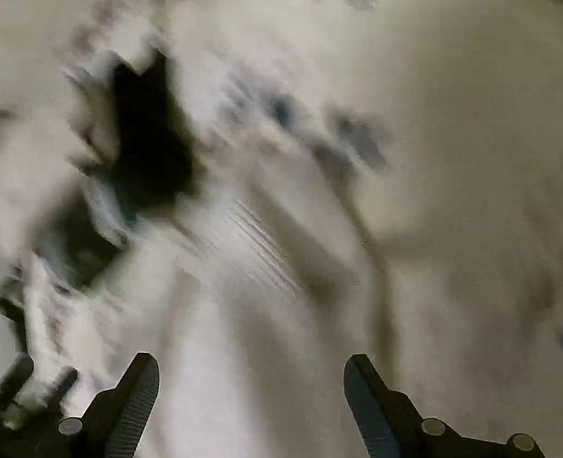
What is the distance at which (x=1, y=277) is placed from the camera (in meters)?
1.481

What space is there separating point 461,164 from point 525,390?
4.81 inches

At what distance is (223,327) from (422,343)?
0.524 feet

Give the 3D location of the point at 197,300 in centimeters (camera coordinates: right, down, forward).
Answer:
(-7.3, 6.2, 28.2)

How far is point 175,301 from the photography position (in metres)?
0.301

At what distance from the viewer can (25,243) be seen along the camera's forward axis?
0.284 metres

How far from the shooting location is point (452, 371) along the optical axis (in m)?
0.150

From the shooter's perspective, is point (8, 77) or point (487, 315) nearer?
point (487, 315)

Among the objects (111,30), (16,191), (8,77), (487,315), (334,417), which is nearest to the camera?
(487,315)

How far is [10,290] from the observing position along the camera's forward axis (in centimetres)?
141.4

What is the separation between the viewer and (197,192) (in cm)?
29.0

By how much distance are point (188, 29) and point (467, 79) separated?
28.7 cm

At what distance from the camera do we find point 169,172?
11.66 inches

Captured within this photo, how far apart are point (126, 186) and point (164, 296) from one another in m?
0.114

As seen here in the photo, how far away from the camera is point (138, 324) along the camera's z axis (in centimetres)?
34.2

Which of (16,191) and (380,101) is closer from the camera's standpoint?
(380,101)

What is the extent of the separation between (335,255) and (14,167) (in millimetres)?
349

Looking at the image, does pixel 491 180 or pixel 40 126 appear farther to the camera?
pixel 40 126

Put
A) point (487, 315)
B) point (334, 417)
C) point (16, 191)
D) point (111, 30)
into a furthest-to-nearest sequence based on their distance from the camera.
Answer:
point (111, 30) → point (16, 191) → point (334, 417) → point (487, 315)

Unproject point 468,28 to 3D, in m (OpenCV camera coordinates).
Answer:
(0.113, -0.123, 0.150)

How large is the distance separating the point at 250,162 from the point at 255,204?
33 mm

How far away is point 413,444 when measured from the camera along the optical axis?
0.217ft

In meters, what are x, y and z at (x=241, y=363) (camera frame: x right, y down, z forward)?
(-0.030, 0.104, 0.243)
